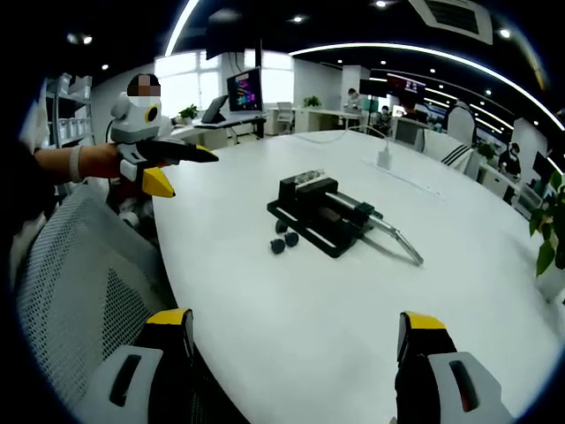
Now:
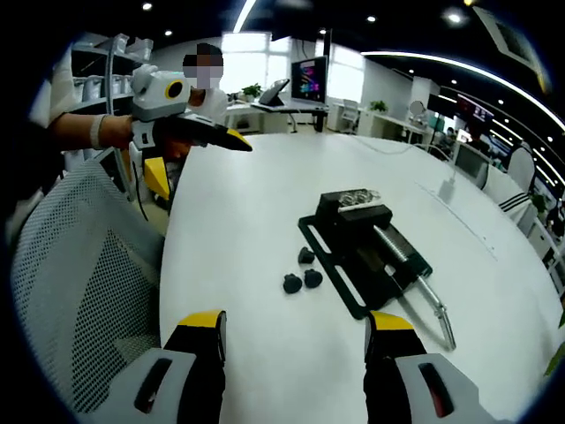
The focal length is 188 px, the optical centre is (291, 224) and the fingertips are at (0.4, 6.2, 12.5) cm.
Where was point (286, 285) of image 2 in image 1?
[273, 246]
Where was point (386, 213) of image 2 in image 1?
[332, 182]
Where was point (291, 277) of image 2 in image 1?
[276, 241]
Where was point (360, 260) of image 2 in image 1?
[322, 217]
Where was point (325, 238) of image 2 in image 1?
[291, 213]
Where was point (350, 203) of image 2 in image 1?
[303, 181]
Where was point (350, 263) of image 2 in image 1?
[316, 223]
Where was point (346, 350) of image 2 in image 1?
[333, 282]
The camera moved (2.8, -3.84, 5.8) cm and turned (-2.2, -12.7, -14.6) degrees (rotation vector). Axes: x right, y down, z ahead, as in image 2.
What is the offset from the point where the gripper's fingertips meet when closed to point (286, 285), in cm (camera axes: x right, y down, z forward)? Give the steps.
In image 1: (273, 246)
Lens distortion: small
Corrected for the turn = (273, 246) rotated by (2.2, 12.7, 14.6) degrees = (310, 239)
Disparity in y = 239 - 285 = -46 px
Pixels from centre = 239 - 224 = 15 px
Depth = (focal length × move down - pixels from centre × move ahead) / disparity = (188 × (-3.84) - 15 × 5.8) / (-46) = (-721.92 - 87) / (-46) = -808.92 / (-46) = 17.6 cm
Right of the camera ≈ -0.5 cm
Down from the camera ≈ 6.0 cm
Offset = (right, down, depth) - fingertips = (-0.5, 6.0, 17.6) - (0.4, 6.2, 12.5) = (-0.9, -0.2, 5.1) cm
Would the fingertips close on that exact spot? no
